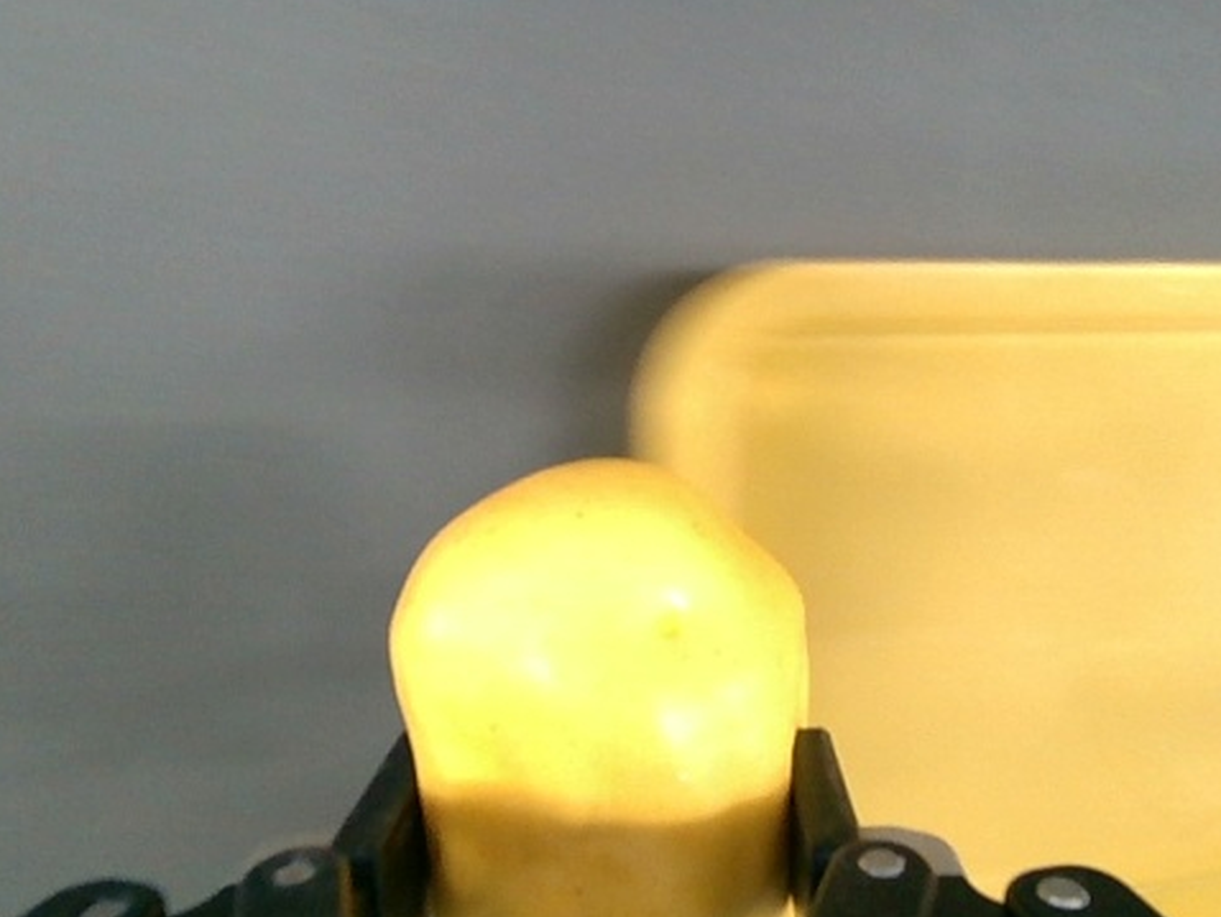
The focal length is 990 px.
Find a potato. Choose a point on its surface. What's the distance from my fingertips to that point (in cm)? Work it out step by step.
Where the fingertips would meet: at (617, 822), depth ≈ 16.4 cm
Potato: at (596, 693), depth ≈ 13.3 cm
Ahead = object depth - fingertip depth = 13.3 - 16.4 = -3.1 cm
Right of the fingertips ≈ -0.1 cm
Down from the fingertips ≈ -2.9 cm
Distance = sqrt(ahead^2 + right^2 + down^2) = sqrt((-3.1)^2 + (-0.1)^2 + (-2.9)^2) = 4.2 cm
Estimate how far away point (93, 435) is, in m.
0.24
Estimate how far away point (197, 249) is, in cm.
23.2
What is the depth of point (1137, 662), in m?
0.33
